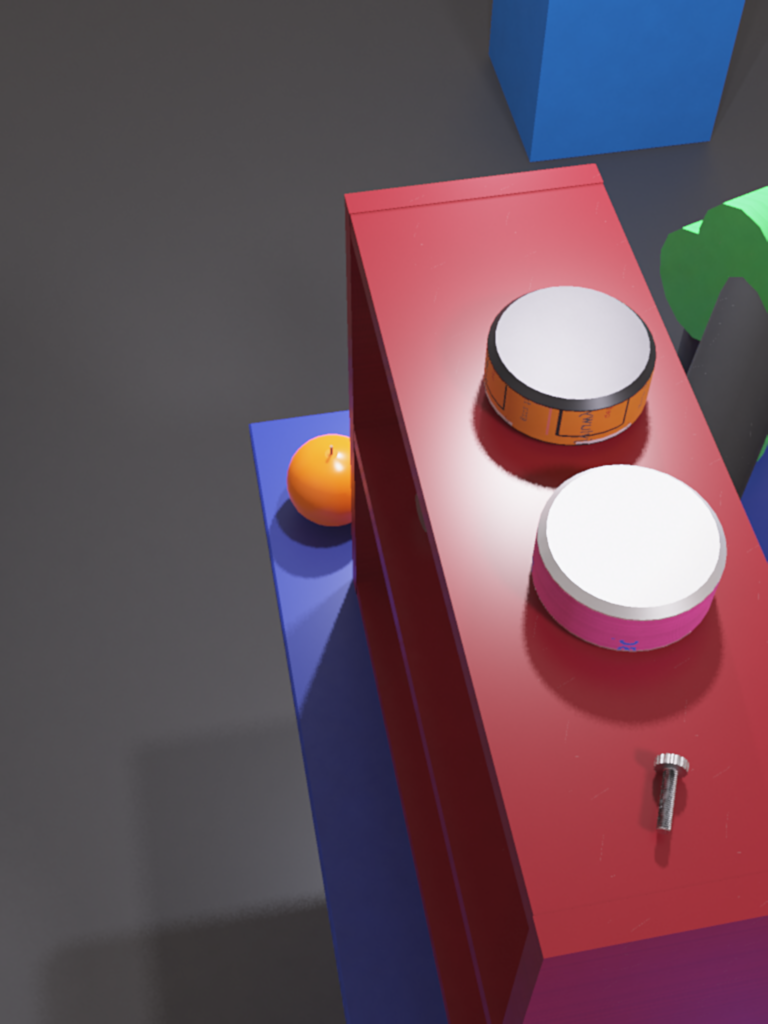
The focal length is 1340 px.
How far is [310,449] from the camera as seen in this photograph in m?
1.108

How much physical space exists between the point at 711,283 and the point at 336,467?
0.329 meters

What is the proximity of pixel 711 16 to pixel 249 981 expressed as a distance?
5.575 feet

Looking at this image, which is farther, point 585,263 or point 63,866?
point 63,866

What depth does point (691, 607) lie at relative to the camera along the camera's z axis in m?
0.581

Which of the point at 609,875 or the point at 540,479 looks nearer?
the point at 609,875

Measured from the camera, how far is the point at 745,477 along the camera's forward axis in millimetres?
1000

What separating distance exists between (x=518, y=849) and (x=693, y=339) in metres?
0.649

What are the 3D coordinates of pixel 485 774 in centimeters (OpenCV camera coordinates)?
(5.9, 15.3, 78.0)

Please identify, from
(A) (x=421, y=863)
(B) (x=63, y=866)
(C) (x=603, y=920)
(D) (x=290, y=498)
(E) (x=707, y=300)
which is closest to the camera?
(C) (x=603, y=920)

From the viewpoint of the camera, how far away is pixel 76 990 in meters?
1.559

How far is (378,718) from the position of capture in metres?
1.038

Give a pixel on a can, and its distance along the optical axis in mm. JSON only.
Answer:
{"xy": [568, 365], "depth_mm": 659}

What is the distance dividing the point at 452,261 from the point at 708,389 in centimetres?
31.2

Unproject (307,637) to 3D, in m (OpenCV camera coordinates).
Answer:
(-0.062, 0.101, 1.080)

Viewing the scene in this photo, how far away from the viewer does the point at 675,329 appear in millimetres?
2192

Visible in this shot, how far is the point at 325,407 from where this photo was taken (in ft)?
6.849

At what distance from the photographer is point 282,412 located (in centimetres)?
208.1
